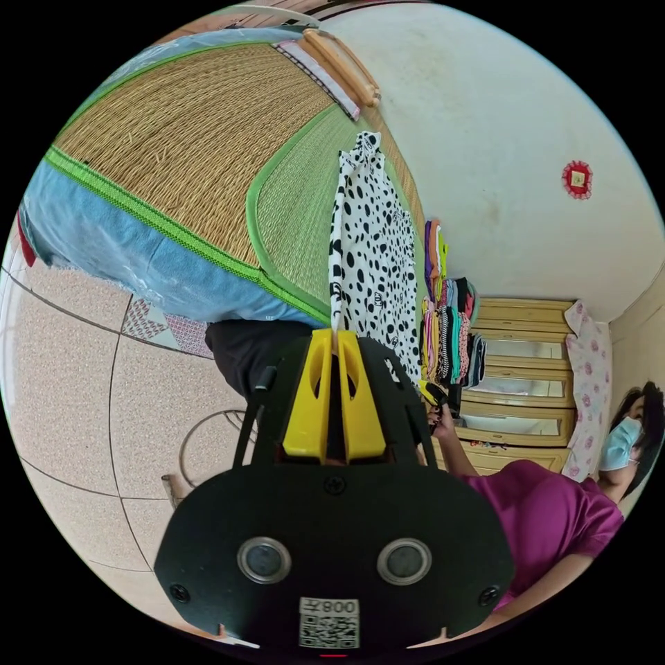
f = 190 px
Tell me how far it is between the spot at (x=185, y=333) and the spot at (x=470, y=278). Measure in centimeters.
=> Somewhere around 295.1 cm.
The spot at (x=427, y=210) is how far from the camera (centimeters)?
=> It's 143.5 cm away.
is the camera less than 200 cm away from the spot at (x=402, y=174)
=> yep
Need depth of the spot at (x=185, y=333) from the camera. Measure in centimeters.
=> Depth: 80.3 cm.
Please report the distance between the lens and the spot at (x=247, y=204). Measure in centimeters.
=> Close to 25.0 cm.
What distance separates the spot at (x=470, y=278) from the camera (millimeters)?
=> Somewhere near 2130 mm.
